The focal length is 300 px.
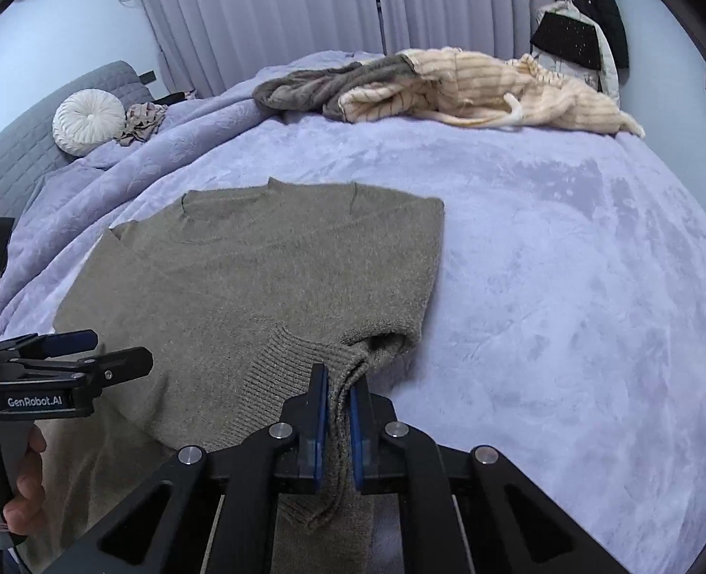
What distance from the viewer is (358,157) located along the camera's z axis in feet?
1.051

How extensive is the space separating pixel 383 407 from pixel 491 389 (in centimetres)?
9.6

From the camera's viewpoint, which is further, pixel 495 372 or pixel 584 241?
pixel 584 241

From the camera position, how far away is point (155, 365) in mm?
178

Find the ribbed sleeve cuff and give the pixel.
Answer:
(305,355)

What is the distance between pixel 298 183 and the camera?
317 millimetres

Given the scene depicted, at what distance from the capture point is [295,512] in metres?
0.109

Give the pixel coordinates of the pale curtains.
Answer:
(295, 20)

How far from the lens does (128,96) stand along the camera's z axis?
0.951 m

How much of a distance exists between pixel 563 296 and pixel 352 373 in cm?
17.7

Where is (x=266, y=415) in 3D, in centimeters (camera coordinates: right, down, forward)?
(-4.6, 6.9, 14.3)

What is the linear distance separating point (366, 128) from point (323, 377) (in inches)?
15.20

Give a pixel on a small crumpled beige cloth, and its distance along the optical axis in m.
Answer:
[145, 121], 0.800 m

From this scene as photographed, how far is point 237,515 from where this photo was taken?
4.3 cm

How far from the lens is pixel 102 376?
10.9 centimetres

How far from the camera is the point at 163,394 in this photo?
0.537 feet

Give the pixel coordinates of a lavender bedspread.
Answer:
[558,269]

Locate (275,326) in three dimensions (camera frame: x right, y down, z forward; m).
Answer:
(-0.051, 0.026, 0.187)

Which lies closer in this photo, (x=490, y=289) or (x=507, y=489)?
(x=507, y=489)

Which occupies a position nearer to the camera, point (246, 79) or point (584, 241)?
point (584, 241)

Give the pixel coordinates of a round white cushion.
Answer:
(88, 121)

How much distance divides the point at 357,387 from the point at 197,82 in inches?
88.57
